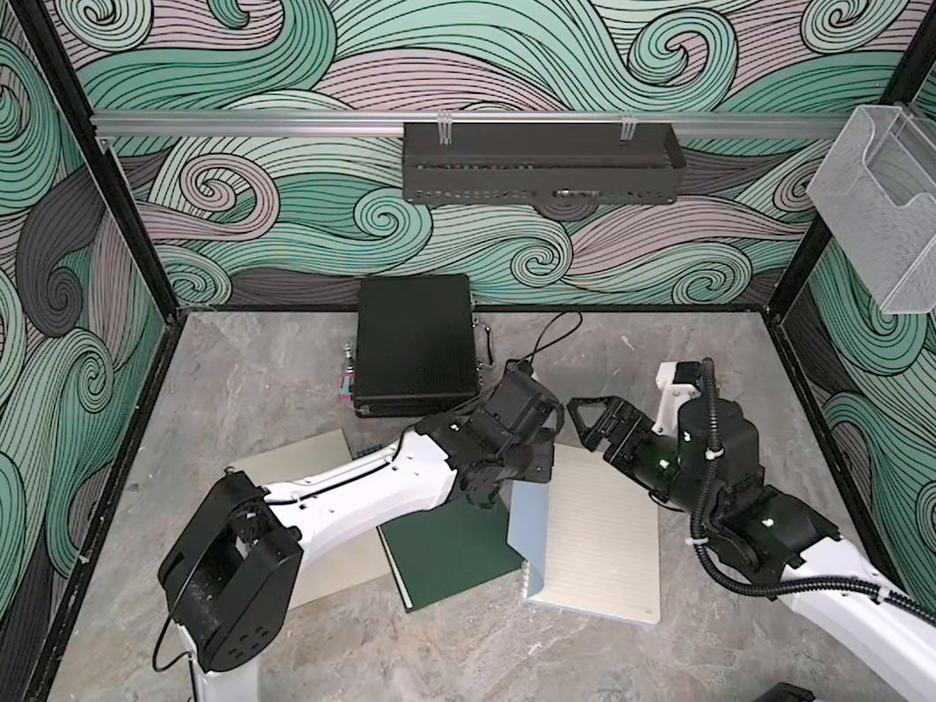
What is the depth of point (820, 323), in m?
1.150
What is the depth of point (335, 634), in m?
0.848
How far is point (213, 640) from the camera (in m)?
0.468
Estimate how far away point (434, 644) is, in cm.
83.8
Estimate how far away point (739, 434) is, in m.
0.561
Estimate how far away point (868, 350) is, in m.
1.027
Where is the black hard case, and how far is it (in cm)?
(412, 332), 118.1 cm
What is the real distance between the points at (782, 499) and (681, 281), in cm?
74.1
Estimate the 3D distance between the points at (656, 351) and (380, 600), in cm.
65.6
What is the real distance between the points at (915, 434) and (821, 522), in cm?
52.0
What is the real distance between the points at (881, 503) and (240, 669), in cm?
97.0
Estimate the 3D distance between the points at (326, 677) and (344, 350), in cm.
51.3
